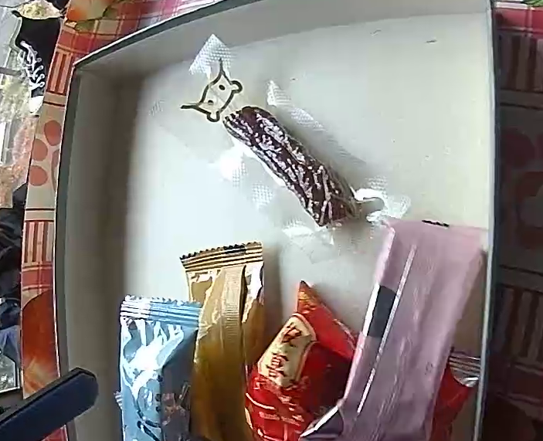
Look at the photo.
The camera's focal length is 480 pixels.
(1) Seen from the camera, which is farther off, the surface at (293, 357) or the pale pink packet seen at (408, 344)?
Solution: surface at (293, 357)
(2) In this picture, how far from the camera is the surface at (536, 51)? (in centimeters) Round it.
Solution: 15
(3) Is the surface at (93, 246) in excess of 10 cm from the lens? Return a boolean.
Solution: true
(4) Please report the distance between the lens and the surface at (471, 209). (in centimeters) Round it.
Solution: 16
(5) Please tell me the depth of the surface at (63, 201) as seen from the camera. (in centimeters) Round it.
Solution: 23
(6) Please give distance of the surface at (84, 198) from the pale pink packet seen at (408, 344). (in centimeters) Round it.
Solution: 19
